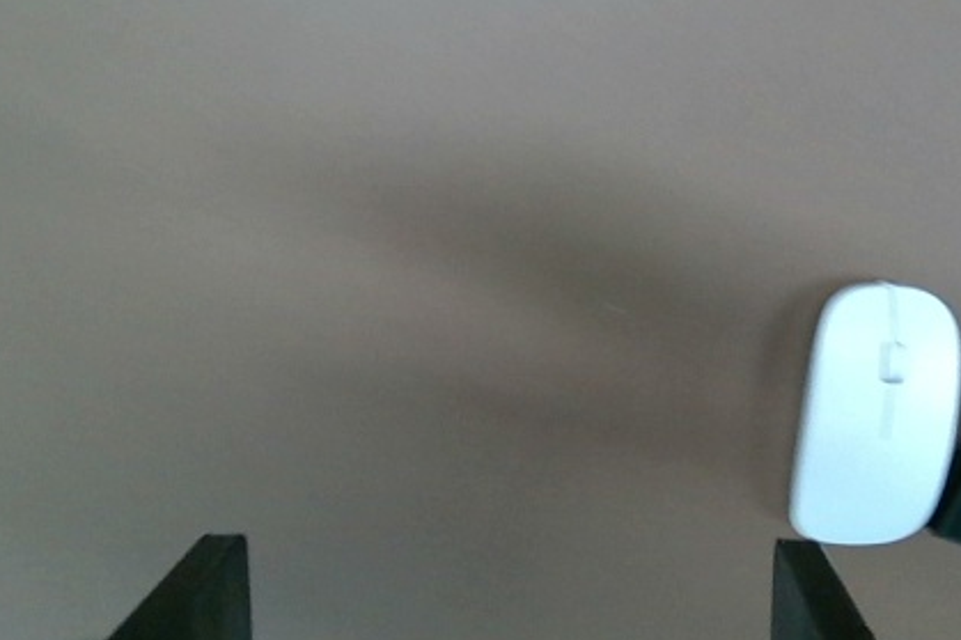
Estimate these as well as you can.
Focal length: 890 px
### For a two-finger grasp, how wide is the mouse seen at (872,414) in mm?
61 mm

### What is the depth value of the mouse seen at (872,414) in mm?
346 mm

